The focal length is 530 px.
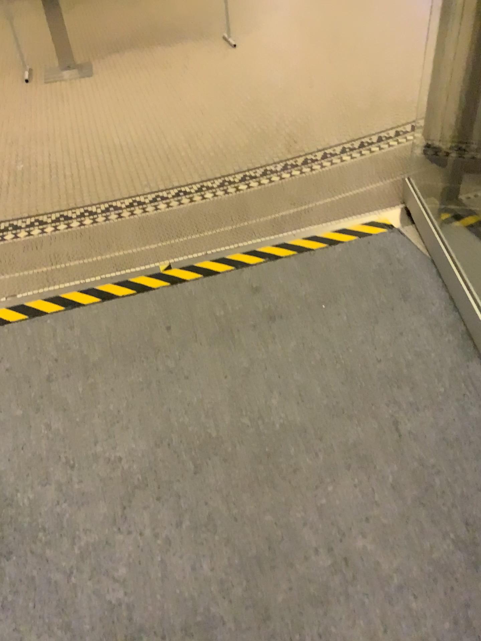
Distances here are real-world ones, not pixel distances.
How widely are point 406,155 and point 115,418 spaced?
224 centimetres

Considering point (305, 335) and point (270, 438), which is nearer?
point (270, 438)

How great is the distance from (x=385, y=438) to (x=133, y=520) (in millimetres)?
749

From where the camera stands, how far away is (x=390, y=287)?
2066mm

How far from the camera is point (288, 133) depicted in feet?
11.0

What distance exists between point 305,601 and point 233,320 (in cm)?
103

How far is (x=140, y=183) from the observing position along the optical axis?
2.95 meters

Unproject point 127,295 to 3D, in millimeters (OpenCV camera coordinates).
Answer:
(-456, -74, 2168)

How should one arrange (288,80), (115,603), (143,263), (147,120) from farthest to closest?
(288,80), (147,120), (143,263), (115,603)

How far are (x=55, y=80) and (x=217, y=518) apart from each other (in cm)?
441

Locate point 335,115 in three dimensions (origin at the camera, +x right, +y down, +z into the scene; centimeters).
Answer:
(64, -133, 354)

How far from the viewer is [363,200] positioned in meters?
2.62

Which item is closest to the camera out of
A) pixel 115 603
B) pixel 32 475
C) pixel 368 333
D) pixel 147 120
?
pixel 115 603

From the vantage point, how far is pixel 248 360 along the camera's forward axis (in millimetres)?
1842

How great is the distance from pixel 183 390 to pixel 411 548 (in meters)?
0.83

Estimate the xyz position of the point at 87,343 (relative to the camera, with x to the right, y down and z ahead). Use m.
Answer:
(-0.56, 0.11, 1.97)

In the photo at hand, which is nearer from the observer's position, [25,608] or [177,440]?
[25,608]

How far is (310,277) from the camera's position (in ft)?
7.11

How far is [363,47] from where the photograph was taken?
462 centimetres

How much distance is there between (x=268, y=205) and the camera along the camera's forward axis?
2.66 meters

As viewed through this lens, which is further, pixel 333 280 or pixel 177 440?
pixel 333 280

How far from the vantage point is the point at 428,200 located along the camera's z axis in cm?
257

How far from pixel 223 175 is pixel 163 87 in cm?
175
